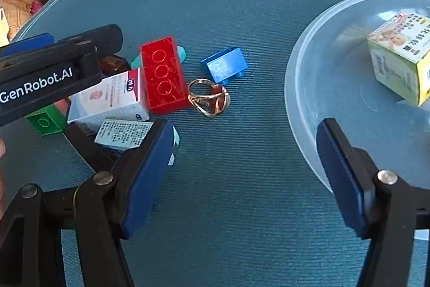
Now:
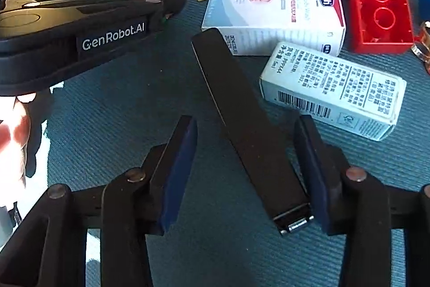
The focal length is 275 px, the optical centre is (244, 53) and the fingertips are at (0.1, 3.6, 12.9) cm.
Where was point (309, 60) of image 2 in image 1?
[116, 126]
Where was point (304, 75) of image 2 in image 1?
[113, 135]
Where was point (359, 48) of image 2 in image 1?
[150, 111]
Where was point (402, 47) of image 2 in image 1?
[178, 103]
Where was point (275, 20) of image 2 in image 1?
[102, 107]
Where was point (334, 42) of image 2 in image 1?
[139, 111]
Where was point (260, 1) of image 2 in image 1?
[95, 98]
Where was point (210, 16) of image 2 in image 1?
[70, 115]
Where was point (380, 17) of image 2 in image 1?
[162, 88]
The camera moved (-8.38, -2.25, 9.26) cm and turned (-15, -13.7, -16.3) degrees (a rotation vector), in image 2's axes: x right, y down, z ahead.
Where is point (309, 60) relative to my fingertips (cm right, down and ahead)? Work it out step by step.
In image 1: (116, 126)
Lens distortion: too large to triangulate
Depth by eye ≈ 12.1 cm
Right of the camera = (x - centre x) × depth / focal length = (309 - 244) × 12.1 / 275 = 2.9 cm
Down from the camera = (y - centre y) × depth / focal length = (60 - 53) × 12.1 / 275 = 0.3 cm
Offset = (right, down, depth) - fingertips = (2.9, 0.3, 12.1) - (0.1, 3.6, 12.9) = (2.8, -3.3, -0.8) cm
Between the fingers? no
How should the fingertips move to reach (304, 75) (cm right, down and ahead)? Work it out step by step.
In image 1: (113, 135)
Lens distortion: too large to triangulate
Depth by eye ≈ 11.6 cm
Right of the camera = (x - centre x) × depth / focal length = (304 - 244) × 11.6 / 275 = 2.5 cm
Down from the camera = (y - centre y) × depth / focal length = (75 - 53) × 11.6 / 275 = 0.9 cm
Offset = (right, down, depth) - fingertips = (2.5, 0.9, 11.6) - (0.1, 3.6, 12.9) = (2.4, -2.7, -1.3) cm
Between the fingers? no
